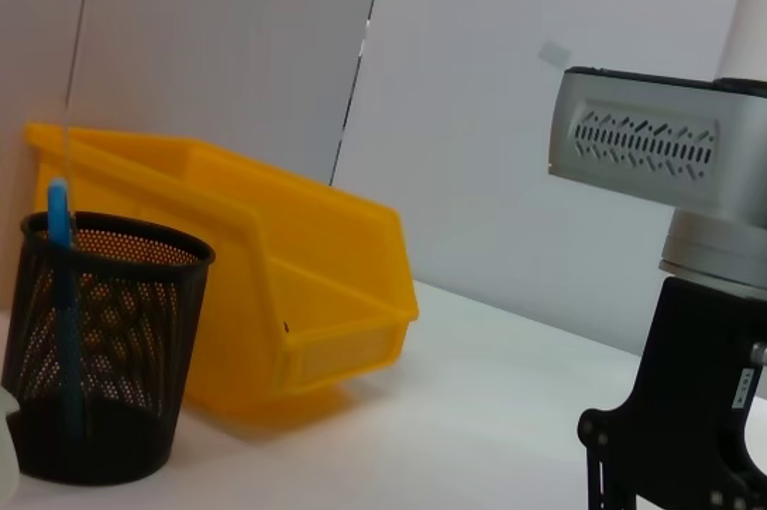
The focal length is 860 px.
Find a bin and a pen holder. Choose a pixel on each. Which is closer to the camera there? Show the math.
Bin: pixel (326, 292), depth ≈ 57.1 cm
Pen holder: pixel (99, 347), depth ≈ 36.9 cm
Comparison: 36.9 < 57.1
Closer to the camera: pen holder
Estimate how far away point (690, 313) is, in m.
0.327
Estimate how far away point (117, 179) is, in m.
0.481
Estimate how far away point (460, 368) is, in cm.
66.9
